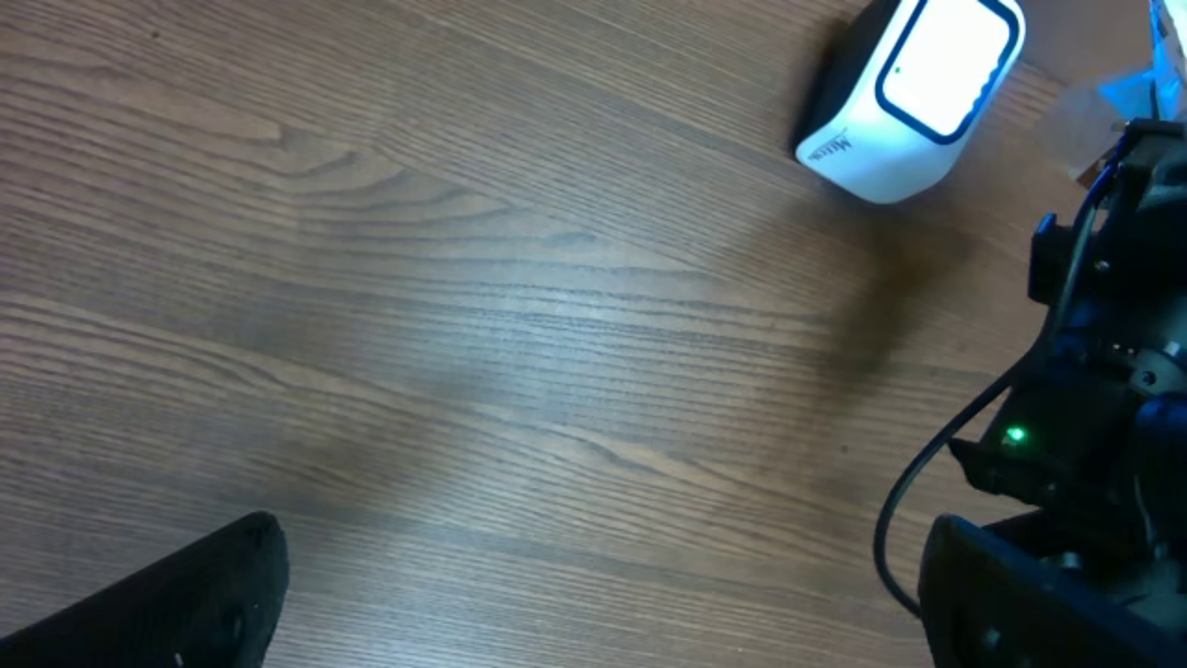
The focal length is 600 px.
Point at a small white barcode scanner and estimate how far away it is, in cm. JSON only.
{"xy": [920, 58], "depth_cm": 36.3}
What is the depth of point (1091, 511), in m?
0.242
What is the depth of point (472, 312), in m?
0.357
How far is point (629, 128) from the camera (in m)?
0.388
